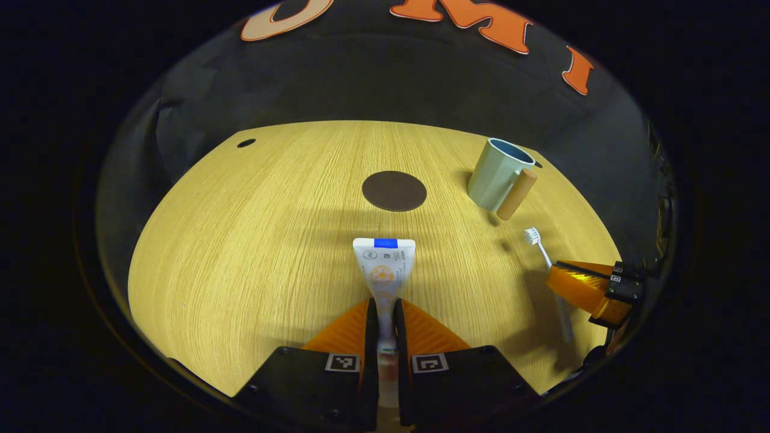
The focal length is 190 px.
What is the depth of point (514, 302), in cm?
16.0
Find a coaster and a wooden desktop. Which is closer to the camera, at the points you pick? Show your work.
Coaster: pixel (394, 190), depth ≈ 26.4 cm
Wooden desktop: pixel (252, 240), depth ≈ 18.9 cm
Depths: 18.9 < 26.4
Answer: wooden desktop
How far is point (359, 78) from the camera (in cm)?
34.7
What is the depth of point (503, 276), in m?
0.182
